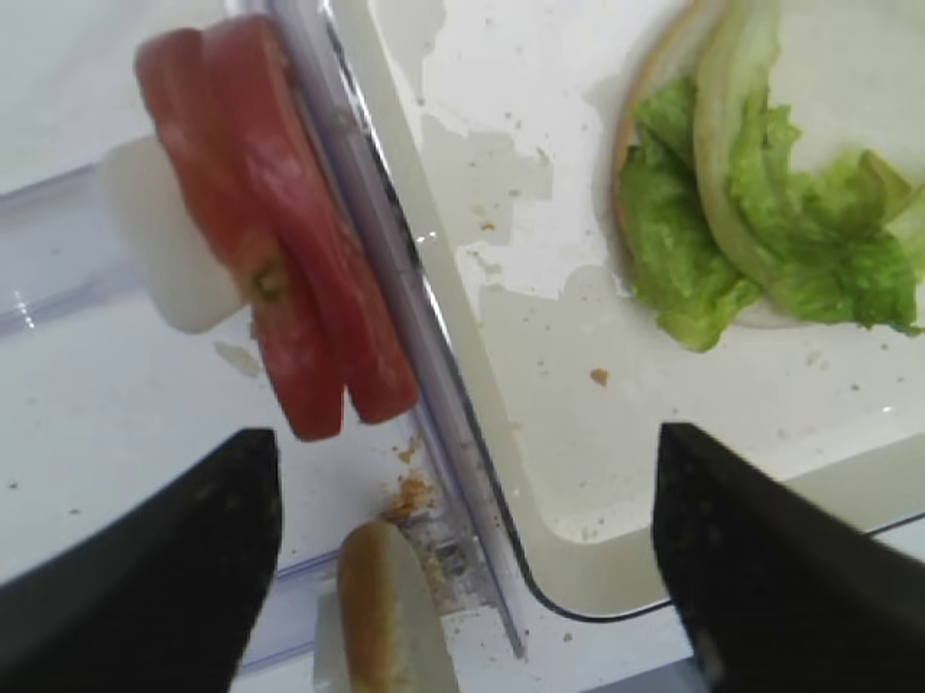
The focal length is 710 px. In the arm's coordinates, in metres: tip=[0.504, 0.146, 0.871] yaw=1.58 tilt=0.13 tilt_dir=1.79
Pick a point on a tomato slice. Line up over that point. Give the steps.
Tomato slice: pixel (246, 58)
Spot straight below the gripper: (427, 306)
Error right in the picture ~ -0.036 m
Error up in the picture ~ 0.067 m
Picture right, in the arm's axes = (cos(yaw), sin(yaw)) = (cos(1.58), sin(1.58)) = (-0.009, 1.000)
Picture up, in the arm's axes = (-sin(yaw), cos(yaw)) = (-1.000, -0.009)
Move = error right * picture right + error up * picture up = -0.036 * (-0.009, 1.000) + 0.067 * (-1.000, -0.009) = (-0.067, -0.037) m
Goal = tip + move = (0.504, 0.146) + (-0.067, -0.037) = (0.437, 0.109) m
Length of the move = sqrt((-0.067)**2 + (-0.037)**2) = 0.077 m
Already lined up (within 0.02 m)? 0.077 >= 0.02, so no
